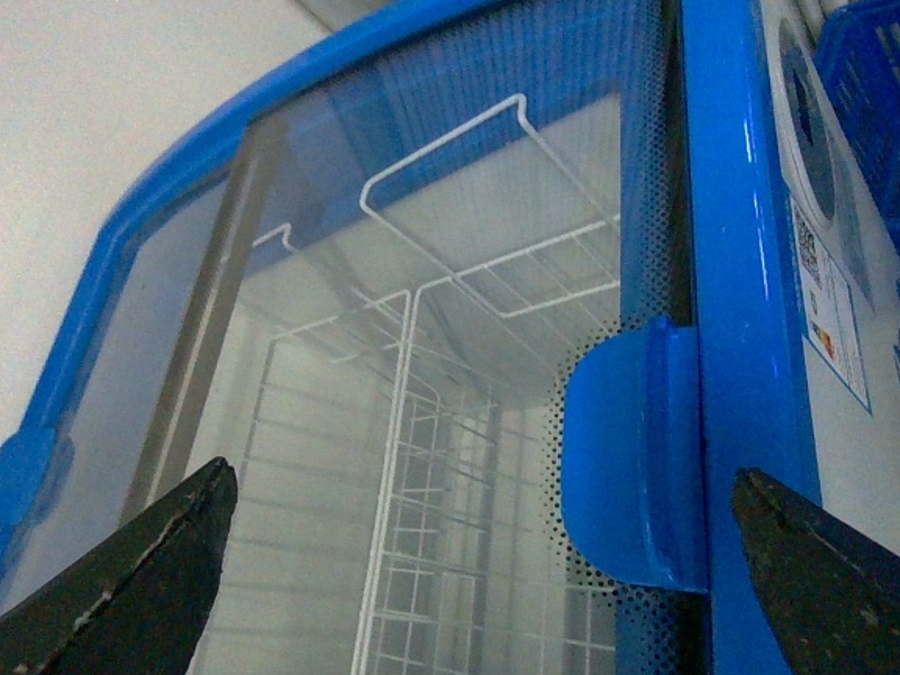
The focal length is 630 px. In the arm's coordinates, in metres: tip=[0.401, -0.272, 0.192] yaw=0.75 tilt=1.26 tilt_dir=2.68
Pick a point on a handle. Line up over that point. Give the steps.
Handle: pixel (632, 455)
Spot straight below the gripper: (726, 578)
Gap right in the picture ≈ -0.014 m
Gap up in the picture ≈ 0.035 m
Picture right, in the arm's axes = (cos(yaw), sin(yaw)) = (cos(0.75), sin(0.75)) = (0.732, 0.682)
Picture up, in the arm's axes = (-sin(yaw), cos(yaw)) = (-0.682, 0.732)
Move = gap right · picture right + gap up · picture up = -0.014 · (0.732, 0.682) + 0.035 · (-0.682, 0.732) = (-0.034, 0.016) m
New position = tip + move = (0.401, -0.272) + (-0.034, 0.016) = (0.367, -0.256) m
Distance to move = √((-0.034)² + 0.016²) = 0.038 m
Lined up before moving (within 0.02 m)? 0.038 ≥ 0.02, so no
